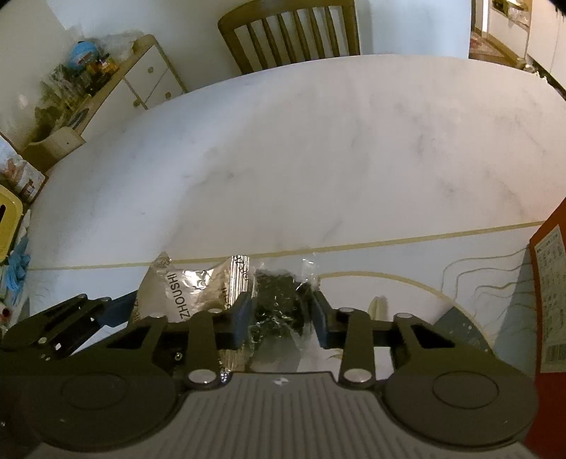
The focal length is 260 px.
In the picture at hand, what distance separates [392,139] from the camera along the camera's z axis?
0.720 feet

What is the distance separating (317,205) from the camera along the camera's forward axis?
0.691 feet

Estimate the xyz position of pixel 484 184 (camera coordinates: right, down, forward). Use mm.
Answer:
(175, -44, 174)

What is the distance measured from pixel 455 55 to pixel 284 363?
4.147ft

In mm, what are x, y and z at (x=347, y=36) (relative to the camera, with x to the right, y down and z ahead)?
(222, -658, 669)

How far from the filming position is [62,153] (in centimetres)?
48.5

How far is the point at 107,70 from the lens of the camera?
2.042ft

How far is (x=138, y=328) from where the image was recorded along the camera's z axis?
77 mm

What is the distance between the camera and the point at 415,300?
156 mm

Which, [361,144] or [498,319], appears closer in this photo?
[498,319]

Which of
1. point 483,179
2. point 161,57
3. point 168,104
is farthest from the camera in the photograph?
point 161,57

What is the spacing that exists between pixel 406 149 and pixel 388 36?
36.40 inches

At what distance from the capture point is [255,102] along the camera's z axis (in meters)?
0.302

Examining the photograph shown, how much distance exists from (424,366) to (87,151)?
2.037ft

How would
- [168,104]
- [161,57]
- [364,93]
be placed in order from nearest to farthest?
[364,93] → [168,104] → [161,57]

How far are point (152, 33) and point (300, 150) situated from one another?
0.996m

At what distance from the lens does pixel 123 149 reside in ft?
1.191

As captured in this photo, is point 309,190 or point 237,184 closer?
point 309,190

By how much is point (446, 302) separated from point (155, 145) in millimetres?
383

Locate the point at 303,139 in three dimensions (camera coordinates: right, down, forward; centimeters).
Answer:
(2.2, -9.5, 24.8)

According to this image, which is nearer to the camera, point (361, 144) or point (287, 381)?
point (287, 381)

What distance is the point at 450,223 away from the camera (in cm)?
17.1

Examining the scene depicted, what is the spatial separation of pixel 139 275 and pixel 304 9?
2.968 feet
